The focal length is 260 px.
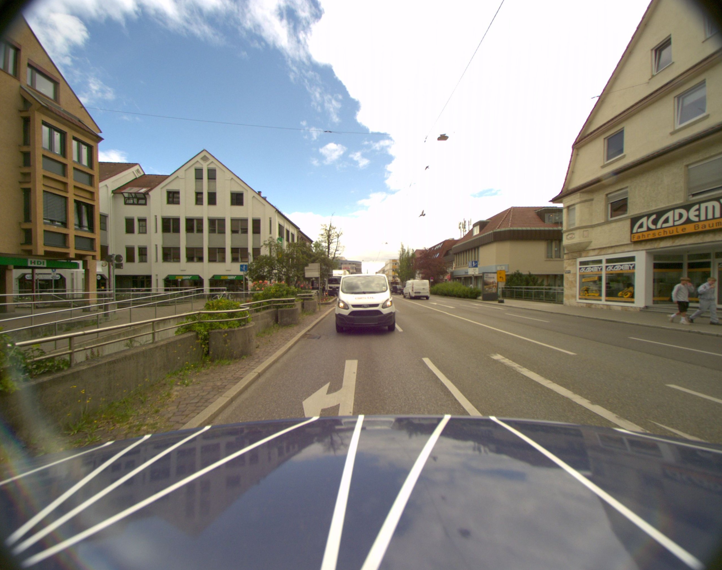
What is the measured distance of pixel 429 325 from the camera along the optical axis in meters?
10.0

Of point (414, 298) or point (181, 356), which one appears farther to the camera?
point (414, 298)

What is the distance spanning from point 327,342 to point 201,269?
2806 cm

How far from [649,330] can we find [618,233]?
6.91 metres

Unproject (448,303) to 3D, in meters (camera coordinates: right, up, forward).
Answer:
(7.33, -1.56, 21.23)

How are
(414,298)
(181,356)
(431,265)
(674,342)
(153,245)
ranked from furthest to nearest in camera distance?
(431,265) > (153,245) > (414,298) > (674,342) > (181,356)

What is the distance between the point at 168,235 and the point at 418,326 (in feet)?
104

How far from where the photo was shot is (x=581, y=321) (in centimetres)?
1153

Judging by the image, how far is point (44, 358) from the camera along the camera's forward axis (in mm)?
2526

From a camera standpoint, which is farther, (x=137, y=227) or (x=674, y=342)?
(x=137, y=227)

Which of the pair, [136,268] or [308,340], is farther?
[136,268]

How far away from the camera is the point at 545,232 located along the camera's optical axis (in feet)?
98.1

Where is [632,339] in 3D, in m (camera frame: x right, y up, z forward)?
(8.06, -1.62, 7.52)

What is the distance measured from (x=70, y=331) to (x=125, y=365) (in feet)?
38.8

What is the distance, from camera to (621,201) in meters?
13.4

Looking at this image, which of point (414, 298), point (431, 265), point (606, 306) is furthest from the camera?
point (431, 265)

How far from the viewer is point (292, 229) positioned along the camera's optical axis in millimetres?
37917

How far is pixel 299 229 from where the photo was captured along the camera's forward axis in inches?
1592

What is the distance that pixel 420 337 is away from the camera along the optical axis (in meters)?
8.03

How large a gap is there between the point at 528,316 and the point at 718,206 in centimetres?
747

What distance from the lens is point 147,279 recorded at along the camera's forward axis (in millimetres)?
30967

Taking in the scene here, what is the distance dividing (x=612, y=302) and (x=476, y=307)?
698cm

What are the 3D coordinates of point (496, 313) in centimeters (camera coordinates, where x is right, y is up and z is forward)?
(741, -158, 1390)
